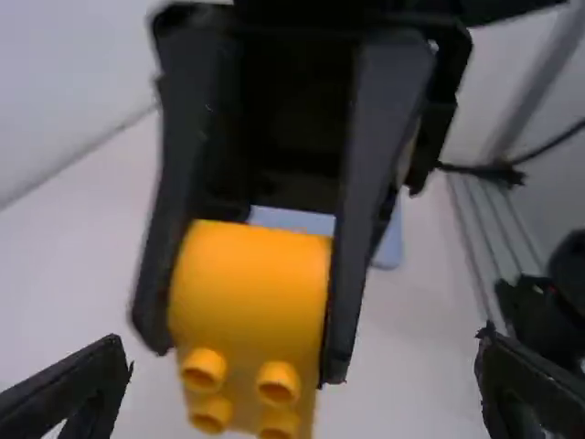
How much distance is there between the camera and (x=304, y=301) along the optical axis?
0.072m

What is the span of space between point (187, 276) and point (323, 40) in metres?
0.073

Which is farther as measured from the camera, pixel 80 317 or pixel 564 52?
pixel 564 52

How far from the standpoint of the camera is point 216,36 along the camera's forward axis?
0.315 feet

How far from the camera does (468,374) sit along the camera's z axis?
1.400 feet

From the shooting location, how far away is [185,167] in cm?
8.2

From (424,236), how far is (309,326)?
599mm

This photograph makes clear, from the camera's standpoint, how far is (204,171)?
0.089 m

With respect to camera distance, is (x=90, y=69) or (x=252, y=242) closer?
(x=252, y=242)

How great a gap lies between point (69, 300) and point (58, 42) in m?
0.384

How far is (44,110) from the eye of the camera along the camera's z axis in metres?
0.524

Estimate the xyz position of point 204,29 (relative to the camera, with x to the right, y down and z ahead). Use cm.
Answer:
(-2.6, -5.3, 9.7)

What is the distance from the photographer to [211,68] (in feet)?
0.302

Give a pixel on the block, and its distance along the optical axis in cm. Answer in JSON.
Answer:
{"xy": [249, 292], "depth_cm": 7.3}

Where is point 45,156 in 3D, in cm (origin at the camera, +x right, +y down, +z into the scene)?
(-39.6, -10.3, 54.8)

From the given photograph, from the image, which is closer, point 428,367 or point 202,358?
point 202,358

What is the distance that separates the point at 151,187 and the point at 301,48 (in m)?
0.535

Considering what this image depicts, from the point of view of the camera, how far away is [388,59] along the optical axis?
90mm
